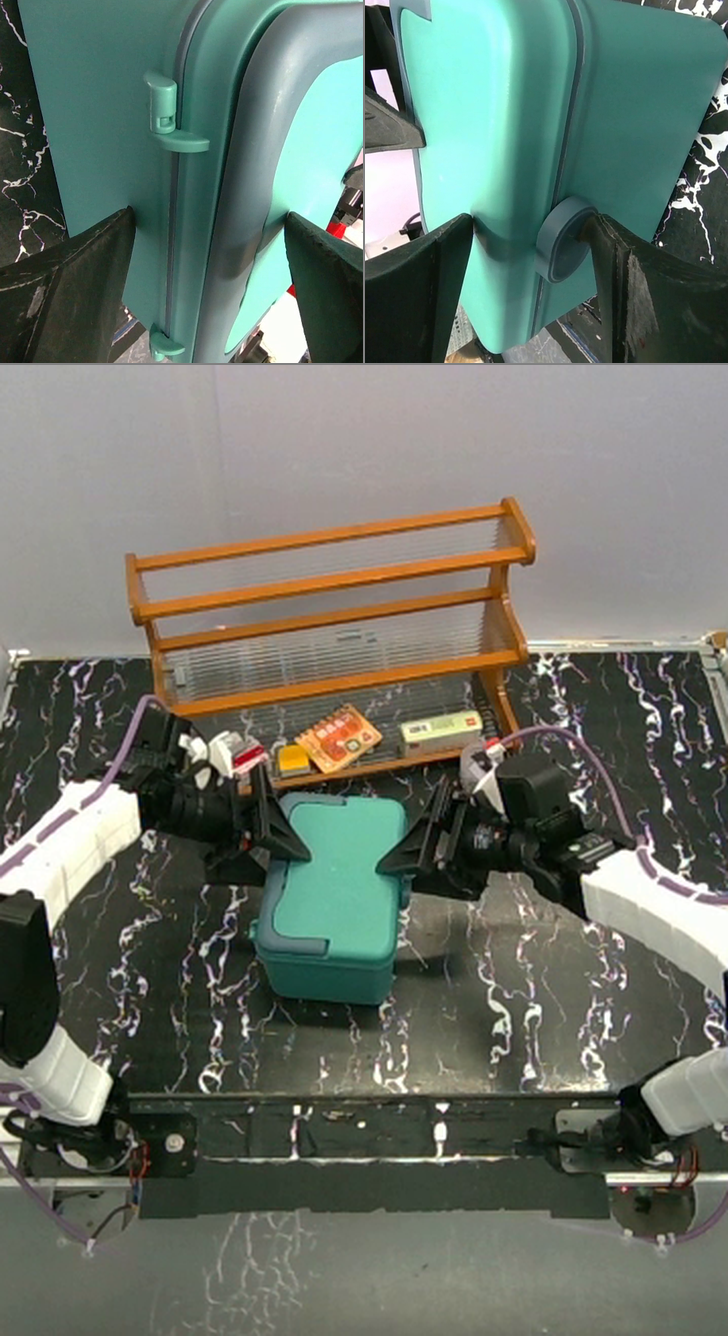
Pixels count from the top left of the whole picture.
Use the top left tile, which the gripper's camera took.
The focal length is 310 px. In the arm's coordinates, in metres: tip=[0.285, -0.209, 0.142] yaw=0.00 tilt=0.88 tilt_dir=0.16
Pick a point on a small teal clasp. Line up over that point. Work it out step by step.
Small teal clasp: pixel (162, 113)
Going straight down, the gripper lands at: (208, 213)
Offset right in the picture ~ -0.020 m
Offset up in the picture ~ 0.065 m
Picture right, in the arm's axes = (cos(yaw), sin(yaw)) = (cos(0.00), sin(0.00)) = (1.000, 0.000)
Picture up, in the arm's axes = (-sin(yaw), cos(yaw)) = (0.000, 1.000)
Move = offset right * picture right + offset up * picture up = -0.020 * (1.000, 0.000) + 0.065 * (0.000, 1.000) = (-0.020, 0.065) m
Goal = tip + move = (0.285, -0.209) + (-0.020, 0.065) = (0.265, -0.144) m
Distance to move = sqrt((-0.020)**2 + 0.065**2) = 0.068 m
Lined up before moving (within 0.02 m)? 0.068 >= 0.02, so no
